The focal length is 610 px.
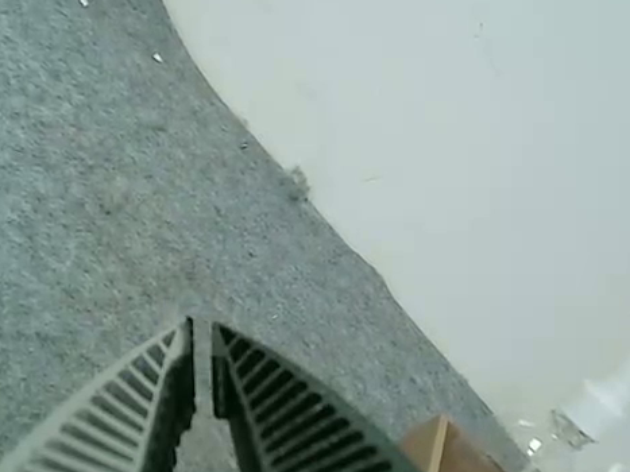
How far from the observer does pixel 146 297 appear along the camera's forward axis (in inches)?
10.66

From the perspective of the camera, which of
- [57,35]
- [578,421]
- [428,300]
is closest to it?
[578,421]

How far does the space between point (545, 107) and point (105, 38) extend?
304 mm

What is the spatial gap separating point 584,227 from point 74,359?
1.155ft

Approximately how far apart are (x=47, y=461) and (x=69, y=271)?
179 millimetres

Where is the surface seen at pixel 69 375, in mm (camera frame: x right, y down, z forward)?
(-90, 51, 218)

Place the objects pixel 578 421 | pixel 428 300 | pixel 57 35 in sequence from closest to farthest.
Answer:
pixel 578 421 → pixel 57 35 → pixel 428 300

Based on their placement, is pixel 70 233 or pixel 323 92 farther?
pixel 323 92

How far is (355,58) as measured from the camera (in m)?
0.50

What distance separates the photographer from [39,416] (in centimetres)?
20.2

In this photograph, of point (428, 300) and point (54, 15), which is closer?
point (54, 15)

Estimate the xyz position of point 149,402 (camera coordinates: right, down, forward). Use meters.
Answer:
(-0.028, 0.029, 0.102)

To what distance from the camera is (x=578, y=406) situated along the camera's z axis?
0.26 meters

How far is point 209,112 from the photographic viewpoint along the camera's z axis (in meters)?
0.46

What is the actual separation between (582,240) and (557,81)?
0.11 m

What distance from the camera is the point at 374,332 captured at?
0.42 meters

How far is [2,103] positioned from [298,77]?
10.85 inches

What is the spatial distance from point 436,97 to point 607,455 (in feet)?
0.96

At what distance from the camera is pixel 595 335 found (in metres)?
0.45

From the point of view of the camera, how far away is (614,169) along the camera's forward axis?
42.1 cm

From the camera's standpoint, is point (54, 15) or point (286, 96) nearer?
point (54, 15)

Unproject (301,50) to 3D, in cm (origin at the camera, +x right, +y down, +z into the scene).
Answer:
(-1.2, -15.6, 52.1)

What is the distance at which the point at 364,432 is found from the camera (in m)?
0.10
